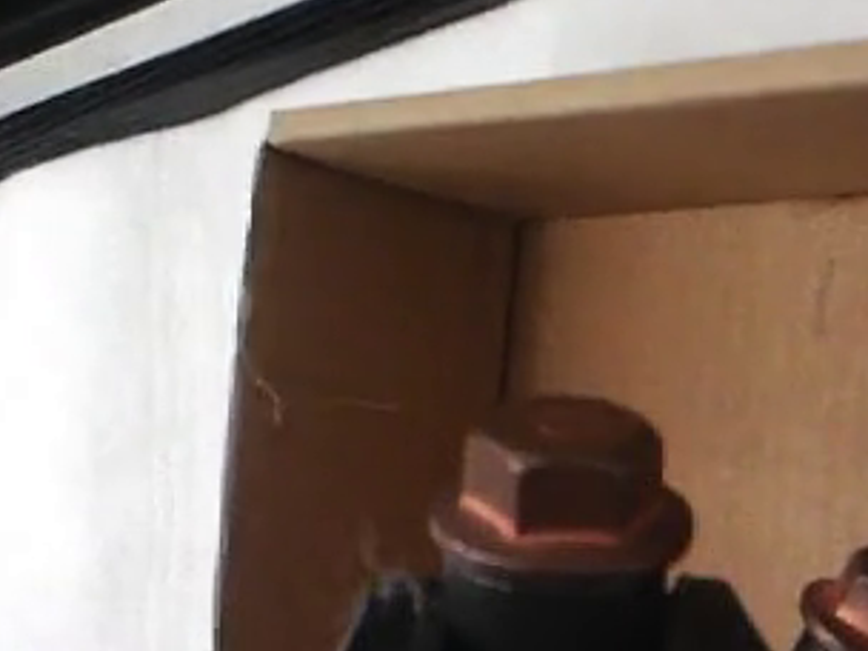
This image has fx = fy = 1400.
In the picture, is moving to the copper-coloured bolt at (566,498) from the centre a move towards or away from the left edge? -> away from
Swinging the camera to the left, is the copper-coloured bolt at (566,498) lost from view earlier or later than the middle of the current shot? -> earlier
